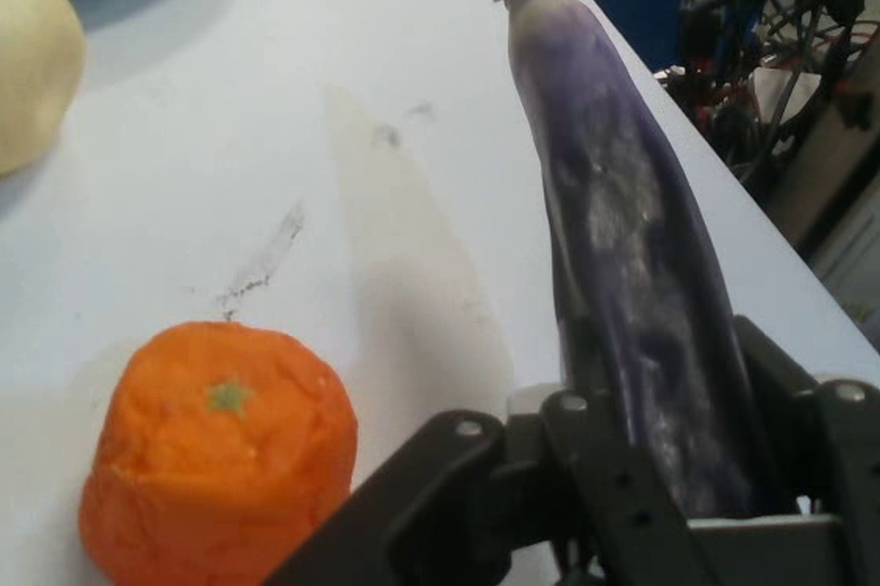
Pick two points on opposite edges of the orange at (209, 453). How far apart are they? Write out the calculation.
Actual span: about 5.5 cm
Edges: (96, 453), (355, 453)
Span in the image = 355 - 96 = 259 px
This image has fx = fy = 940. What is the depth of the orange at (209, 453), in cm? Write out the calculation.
Distance from the camera = focal length * actual span / span in the image = 940 * 5.5 / 259 = 20.0 cm
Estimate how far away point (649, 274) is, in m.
0.176
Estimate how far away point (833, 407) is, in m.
0.128
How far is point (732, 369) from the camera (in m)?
0.164
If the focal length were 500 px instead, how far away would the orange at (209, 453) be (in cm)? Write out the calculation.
Distance from the camera = focal length * actual span / span in the image = 500 * 5.5 / 259 = 10.6 cm
